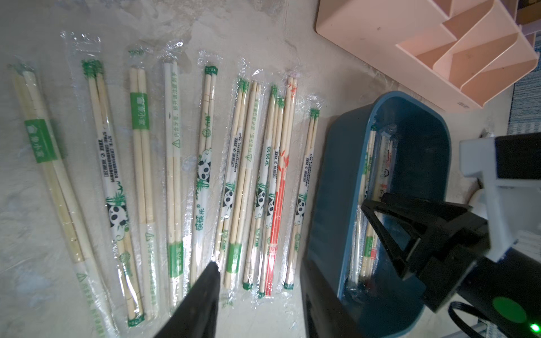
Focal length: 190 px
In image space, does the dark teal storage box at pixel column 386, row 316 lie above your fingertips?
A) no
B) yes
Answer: A
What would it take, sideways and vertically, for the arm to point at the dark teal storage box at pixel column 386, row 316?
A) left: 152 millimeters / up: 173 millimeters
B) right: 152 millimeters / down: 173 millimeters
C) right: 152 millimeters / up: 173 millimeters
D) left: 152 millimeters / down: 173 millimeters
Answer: B
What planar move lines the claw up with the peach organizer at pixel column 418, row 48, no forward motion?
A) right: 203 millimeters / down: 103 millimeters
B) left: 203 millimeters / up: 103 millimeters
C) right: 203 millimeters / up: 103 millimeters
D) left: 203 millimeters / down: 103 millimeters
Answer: C
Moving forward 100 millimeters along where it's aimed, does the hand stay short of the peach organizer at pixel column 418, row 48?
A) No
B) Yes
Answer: B
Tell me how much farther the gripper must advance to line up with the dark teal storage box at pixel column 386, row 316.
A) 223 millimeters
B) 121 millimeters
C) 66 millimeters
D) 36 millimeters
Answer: C
